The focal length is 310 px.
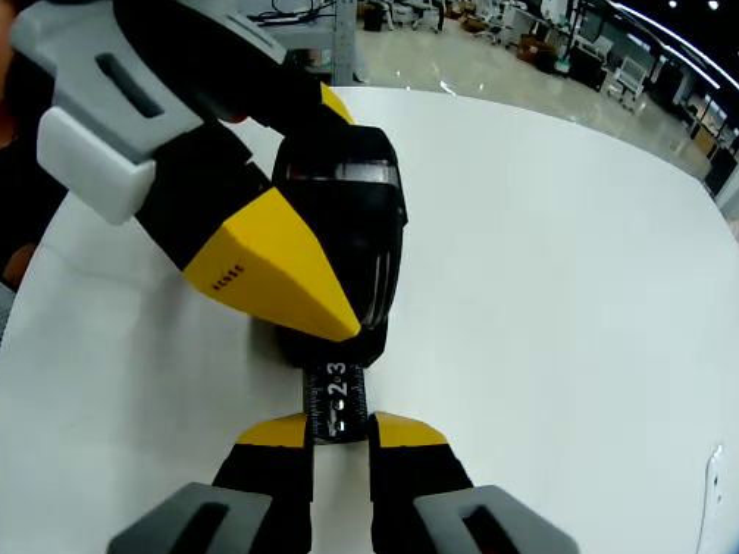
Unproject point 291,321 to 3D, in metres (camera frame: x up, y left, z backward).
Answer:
(-0.012, 0.020, -0.080)

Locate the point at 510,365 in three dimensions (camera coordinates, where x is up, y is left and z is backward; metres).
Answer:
(-0.047, -0.076, -0.150)

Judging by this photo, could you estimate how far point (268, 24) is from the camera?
1.912 ft

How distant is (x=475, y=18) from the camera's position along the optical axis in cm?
320.3

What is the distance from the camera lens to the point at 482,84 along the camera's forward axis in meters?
2.237

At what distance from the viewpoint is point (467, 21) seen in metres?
3.200

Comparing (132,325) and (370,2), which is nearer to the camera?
(132,325)

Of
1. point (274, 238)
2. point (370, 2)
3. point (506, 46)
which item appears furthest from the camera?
point (506, 46)

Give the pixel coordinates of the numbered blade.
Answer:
(337, 398)

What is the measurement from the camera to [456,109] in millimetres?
296

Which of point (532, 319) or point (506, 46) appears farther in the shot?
point (506, 46)

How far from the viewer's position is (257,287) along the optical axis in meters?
0.069

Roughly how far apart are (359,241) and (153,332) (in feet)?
0.426

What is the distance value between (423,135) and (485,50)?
4.013 meters

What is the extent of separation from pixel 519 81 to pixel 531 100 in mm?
488

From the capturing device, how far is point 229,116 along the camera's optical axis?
0.119 metres

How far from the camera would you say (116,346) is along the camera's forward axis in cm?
13.0

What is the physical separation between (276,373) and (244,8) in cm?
98.3
